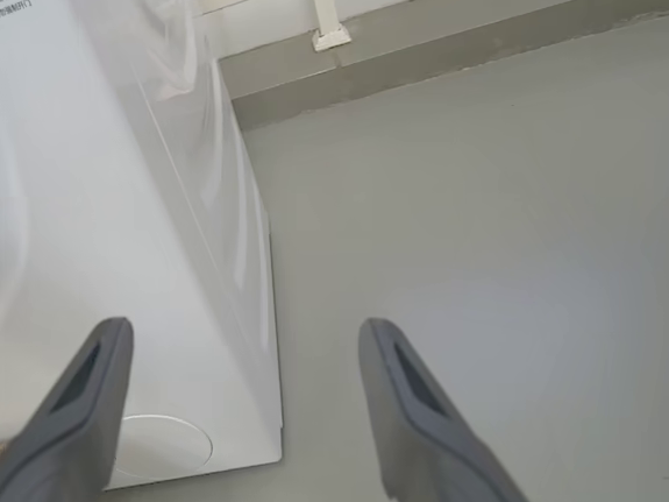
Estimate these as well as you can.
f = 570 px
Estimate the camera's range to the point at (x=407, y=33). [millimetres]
1082 mm
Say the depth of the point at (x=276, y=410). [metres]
0.563 m
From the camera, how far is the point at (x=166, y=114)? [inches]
15.5 in
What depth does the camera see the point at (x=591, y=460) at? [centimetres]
52.0 cm
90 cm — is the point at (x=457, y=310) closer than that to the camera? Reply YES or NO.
YES
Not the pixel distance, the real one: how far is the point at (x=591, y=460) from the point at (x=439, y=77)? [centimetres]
76.8 cm
